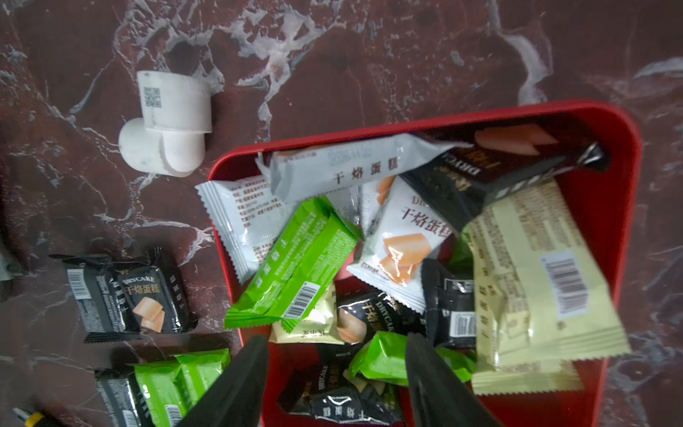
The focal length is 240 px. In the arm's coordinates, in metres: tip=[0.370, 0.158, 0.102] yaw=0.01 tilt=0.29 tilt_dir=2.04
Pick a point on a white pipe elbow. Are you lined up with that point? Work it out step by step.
White pipe elbow: at (166, 126)
Going straight down, the gripper lands at: (350, 271)
Offset right in the picture ~ -0.107 m
Offset up in the picture ~ 0.085 m
Picture right, in the arm's axes = (cos(yaw), sin(yaw)) = (cos(0.01), sin(0.01)) = (1.000, 0.010)
Picture up, in the arm's axes = (-sin(yaw), cos(yaw)) = (-0.010, 1.000)
Move = offset right * picture right + offset up * picture up = -0.107 * (1.000, 0.010) + 0.085 * (-0.010, 1.000) = (-0.108, 0.084) m
Target = tip + move = (0.370, 0.158) + (-0.108, 0.084) = (0.262, 0.242) m
Length of the move = sqrt((-0.108)**2 + 0.084**2) = 0.137 m
Lined up (within 0.02 m)? 0.137 >= 0.02, so no
